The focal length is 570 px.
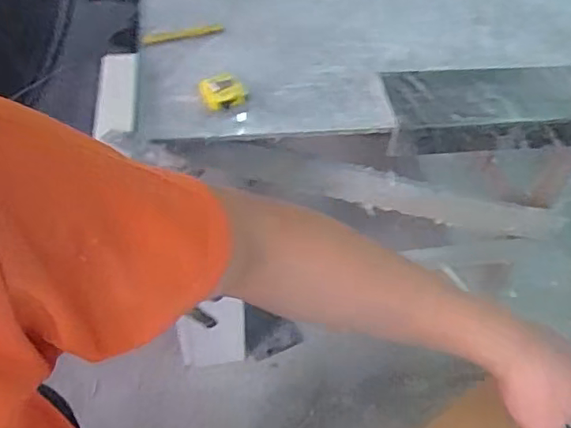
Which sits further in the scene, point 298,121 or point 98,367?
point 98,367

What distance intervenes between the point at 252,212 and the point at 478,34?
0.82 m

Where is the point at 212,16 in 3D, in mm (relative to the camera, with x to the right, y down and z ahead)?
(-135, -366, 1054)

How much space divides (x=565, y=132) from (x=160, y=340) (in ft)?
3.73

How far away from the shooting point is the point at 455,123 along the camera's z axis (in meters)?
0.87

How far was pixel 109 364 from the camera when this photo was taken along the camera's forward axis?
4.981 ft

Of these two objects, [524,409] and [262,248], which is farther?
[524,409]

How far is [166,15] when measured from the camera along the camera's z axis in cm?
108.7

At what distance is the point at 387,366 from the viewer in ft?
5.08

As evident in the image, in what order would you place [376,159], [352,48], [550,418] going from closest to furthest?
[550,418] < [352,48] < [376,159]

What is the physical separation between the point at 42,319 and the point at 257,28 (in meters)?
0.87

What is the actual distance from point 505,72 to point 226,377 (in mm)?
1065

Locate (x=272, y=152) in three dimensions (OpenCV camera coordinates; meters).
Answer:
(-0.027, -0.122, 1.132)

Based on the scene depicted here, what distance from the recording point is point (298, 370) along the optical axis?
1.57 metres

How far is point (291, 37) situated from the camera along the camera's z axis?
100.4 cm

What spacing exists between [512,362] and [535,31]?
830mm

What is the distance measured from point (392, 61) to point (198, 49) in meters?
0.33

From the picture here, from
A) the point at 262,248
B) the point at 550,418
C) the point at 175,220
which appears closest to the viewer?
the point at 175,220

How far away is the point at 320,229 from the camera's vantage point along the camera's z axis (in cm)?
40.3

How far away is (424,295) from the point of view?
1.388ft

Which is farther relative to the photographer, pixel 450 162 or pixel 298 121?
pixel 450 162

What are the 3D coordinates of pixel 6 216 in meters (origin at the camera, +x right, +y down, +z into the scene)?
(-0.101, 0.001, 0.207)

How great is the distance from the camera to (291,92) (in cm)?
90.6
